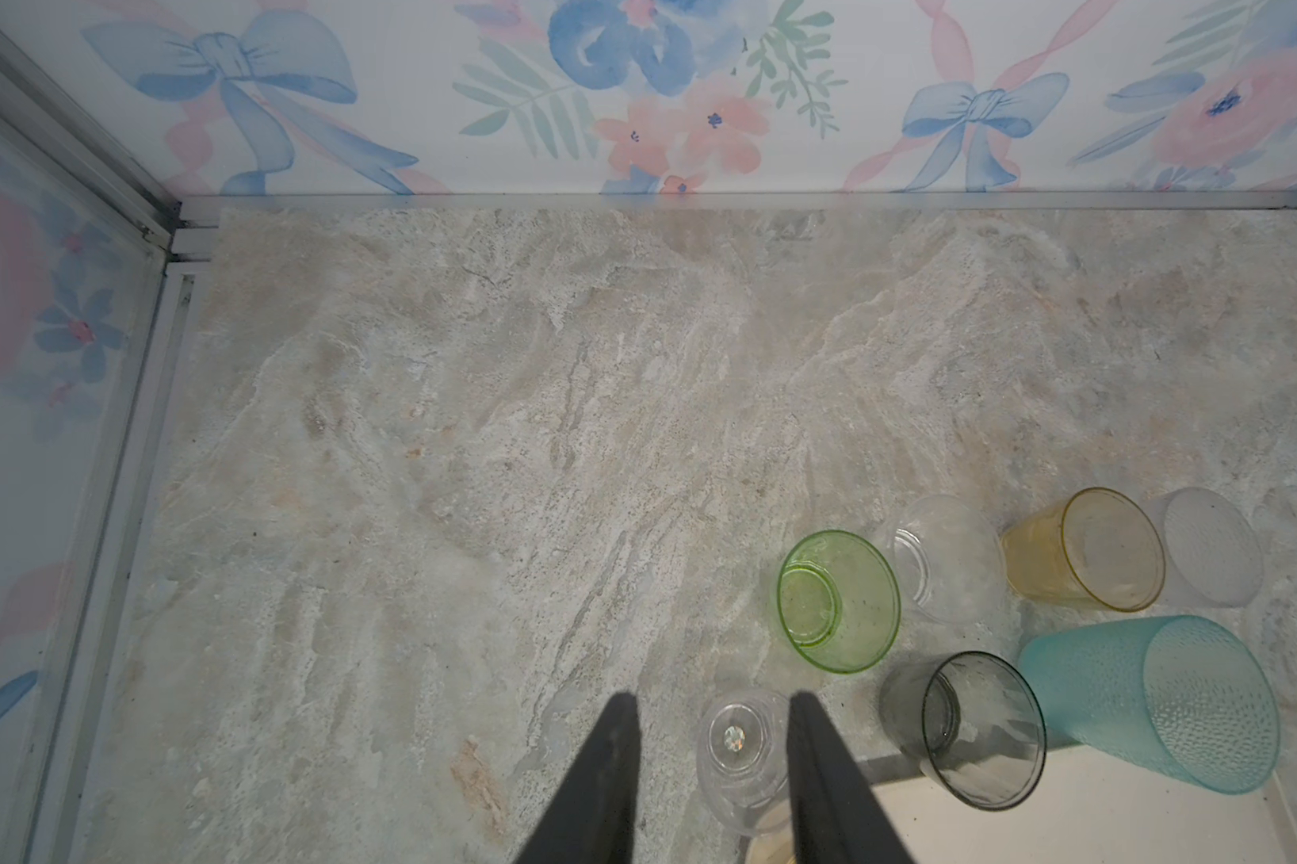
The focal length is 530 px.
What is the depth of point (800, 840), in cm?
7.9
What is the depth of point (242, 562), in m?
0.332
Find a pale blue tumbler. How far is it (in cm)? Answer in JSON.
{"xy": [1156, 690], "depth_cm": 28.1}
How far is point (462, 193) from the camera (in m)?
0.460
